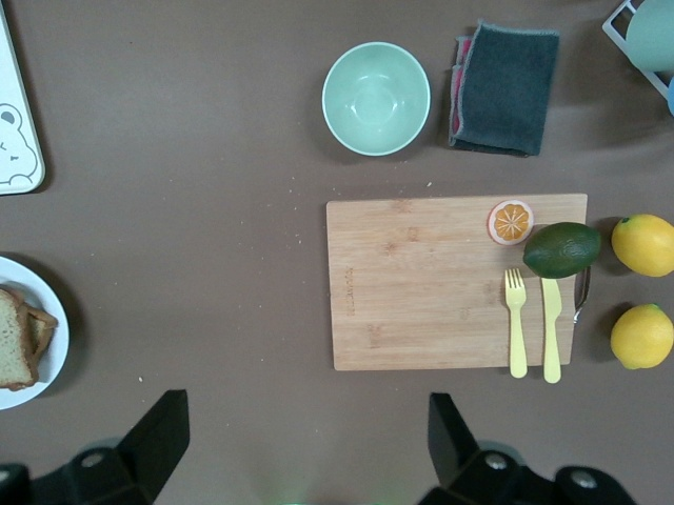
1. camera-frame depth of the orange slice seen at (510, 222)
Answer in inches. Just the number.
20.2
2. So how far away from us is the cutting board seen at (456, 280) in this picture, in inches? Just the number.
21.1
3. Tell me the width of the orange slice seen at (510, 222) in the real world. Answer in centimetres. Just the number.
5.8
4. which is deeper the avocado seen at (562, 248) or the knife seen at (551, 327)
knife
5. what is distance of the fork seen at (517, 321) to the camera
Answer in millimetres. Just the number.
544
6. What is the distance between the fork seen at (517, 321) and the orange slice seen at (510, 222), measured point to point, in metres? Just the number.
0.136
